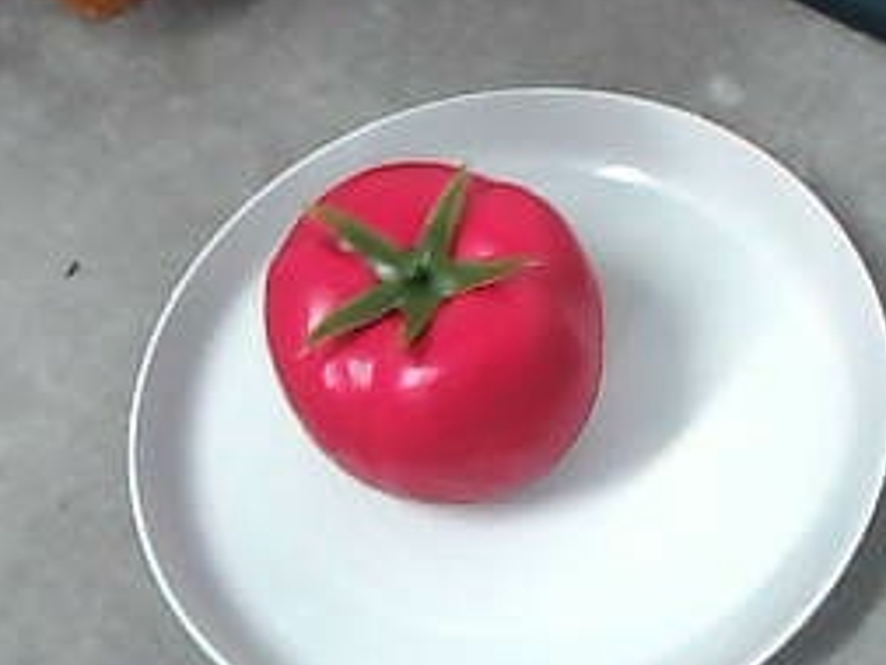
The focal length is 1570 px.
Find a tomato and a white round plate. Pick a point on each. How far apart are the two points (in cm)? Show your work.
Tomato: at (435, 299), depth ≈ 34.5 cm
White round plate: at (544, 624), depth ≈ 37.1 cm
Gap in the image plane ≈ 7.9 cm
Depth gap = 37.1 - 34.5 = 2.6 cm
Total distance = sqrt(gap in the image plane^2 + depth gap^2) = sqrt(7.9^2 + 2.6^2) = 8.3 cm
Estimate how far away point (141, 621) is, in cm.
40.6
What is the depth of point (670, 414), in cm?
38.4
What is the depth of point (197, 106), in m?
0.48
